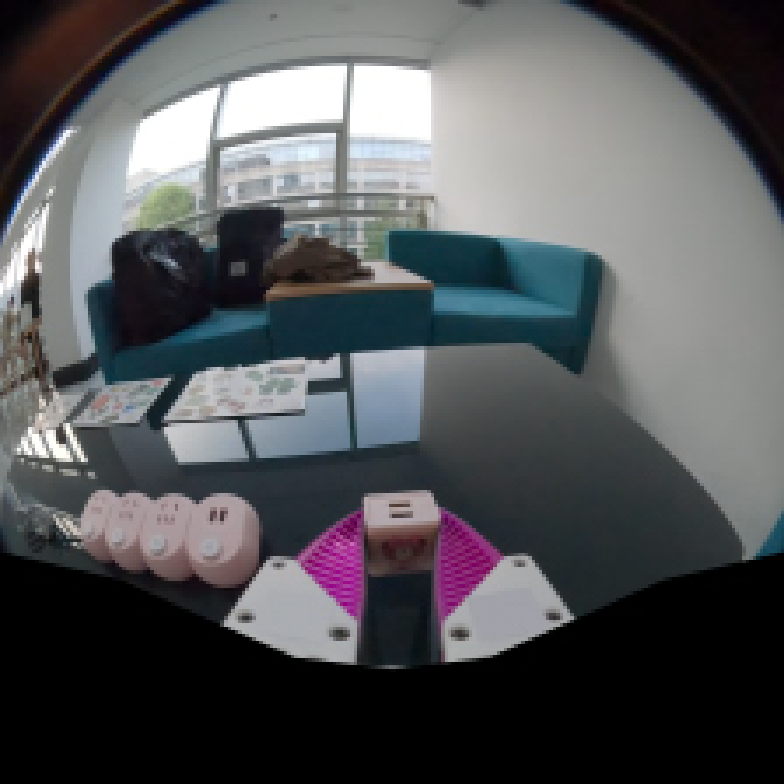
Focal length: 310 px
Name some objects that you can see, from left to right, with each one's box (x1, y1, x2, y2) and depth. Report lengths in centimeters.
1. teal sofa: [88, 231, 602, 382], 132.1 cm
2. black backpack: [112, 228, 214, 346], 69.3 cm
3. sticker sheet: [164, 360, 308, 424], 41.8 cm
4. black backpack: [217, 206, 284, 308], 103.9 cm
5. brown jacket: [262, 234, 371, 287], 80.6 cm
6. wooden side table: [266, 262, 434, 357], 81.0 cm

